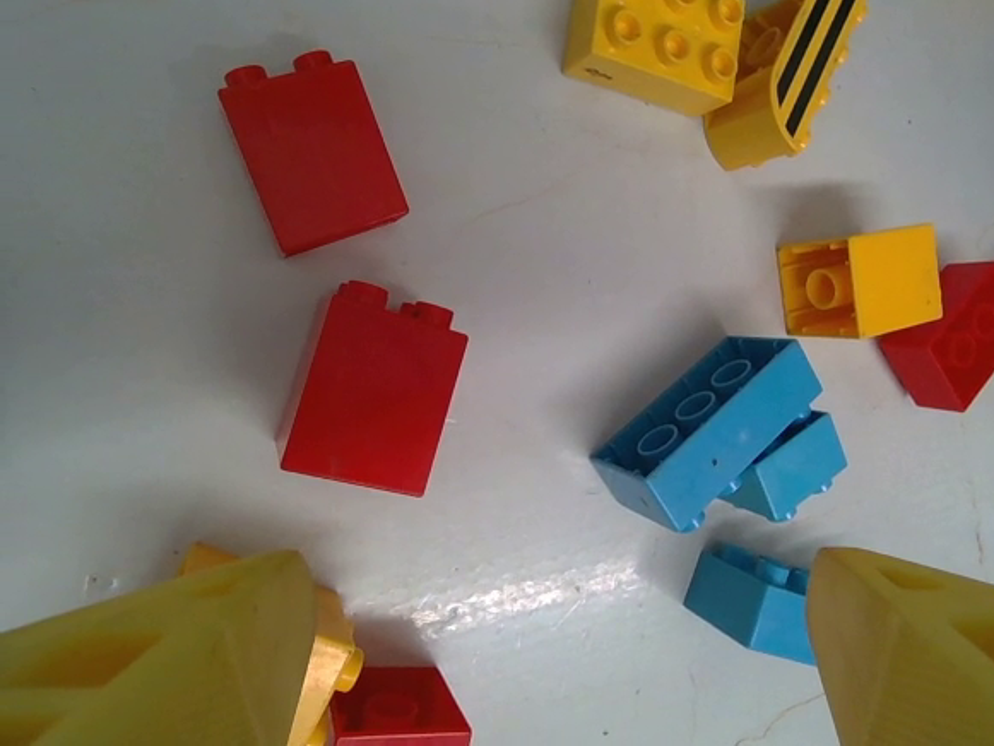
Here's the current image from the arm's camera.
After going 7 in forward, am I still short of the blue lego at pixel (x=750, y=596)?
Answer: Nope.
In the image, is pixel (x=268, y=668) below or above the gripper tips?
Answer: Below.
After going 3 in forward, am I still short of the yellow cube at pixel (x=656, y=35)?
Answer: Yep.
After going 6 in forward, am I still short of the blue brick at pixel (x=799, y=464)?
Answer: Nope.
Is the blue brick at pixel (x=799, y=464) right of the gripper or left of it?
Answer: Right.
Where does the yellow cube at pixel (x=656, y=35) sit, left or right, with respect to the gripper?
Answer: Right.
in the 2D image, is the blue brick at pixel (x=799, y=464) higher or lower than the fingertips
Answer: Higher.
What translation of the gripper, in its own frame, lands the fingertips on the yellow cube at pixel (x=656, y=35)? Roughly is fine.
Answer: Right by 0.03 m, up by 0.07 m and forward by 0.13 m.
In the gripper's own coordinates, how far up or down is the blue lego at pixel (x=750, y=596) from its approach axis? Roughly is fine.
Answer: Down by 0.08 m.
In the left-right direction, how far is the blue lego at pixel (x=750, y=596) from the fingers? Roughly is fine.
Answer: Right by 0.06 m.
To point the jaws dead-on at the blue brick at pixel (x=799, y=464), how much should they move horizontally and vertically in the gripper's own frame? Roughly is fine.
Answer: Right by 0.07 m and down by 0.05 m.
